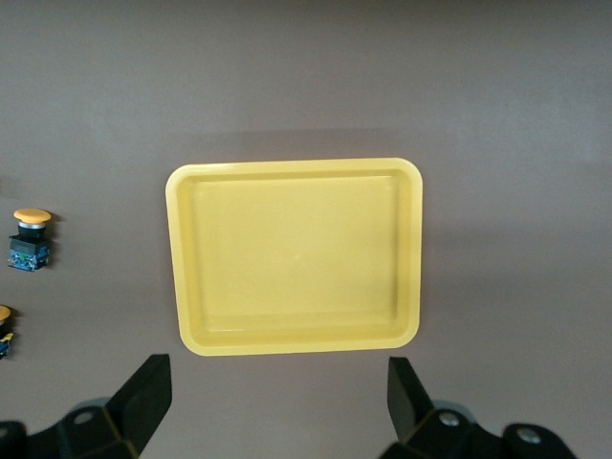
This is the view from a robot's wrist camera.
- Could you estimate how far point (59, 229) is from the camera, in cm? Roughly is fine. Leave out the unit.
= 51
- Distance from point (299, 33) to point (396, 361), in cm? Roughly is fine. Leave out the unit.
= 45
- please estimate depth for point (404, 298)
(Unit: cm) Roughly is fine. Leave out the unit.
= 52
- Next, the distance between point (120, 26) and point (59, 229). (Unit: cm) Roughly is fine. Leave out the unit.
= 28
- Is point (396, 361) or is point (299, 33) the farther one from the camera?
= point (299, 33)
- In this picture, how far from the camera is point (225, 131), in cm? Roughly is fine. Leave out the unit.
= 49
